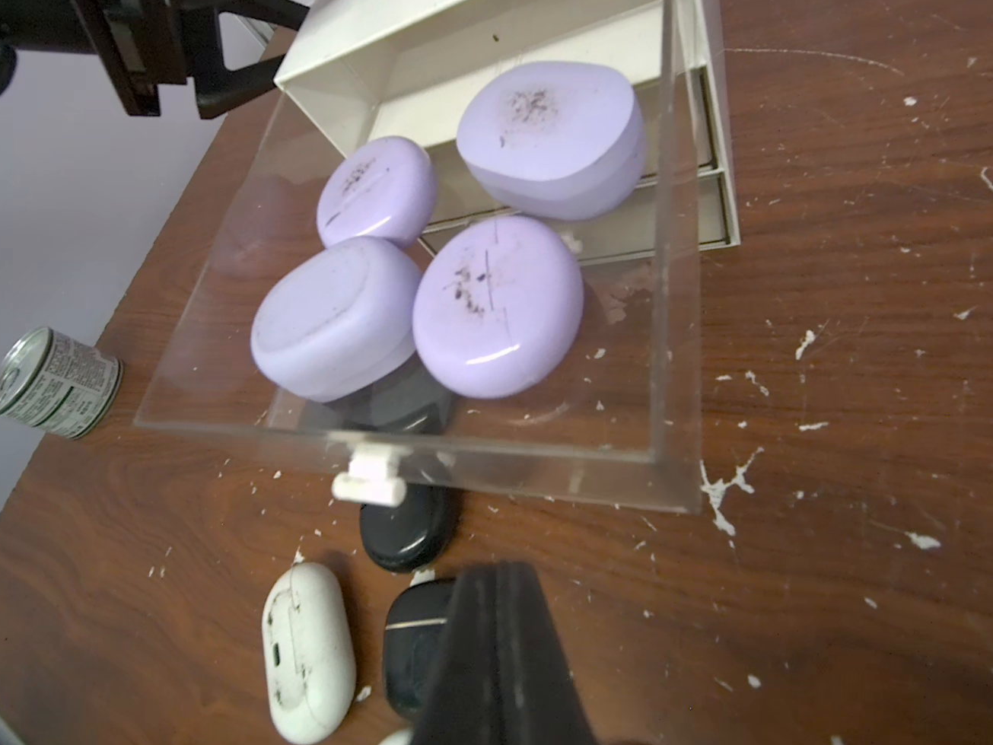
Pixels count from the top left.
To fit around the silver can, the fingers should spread 10.0 centimeters.
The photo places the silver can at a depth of 43.7 centimeters.
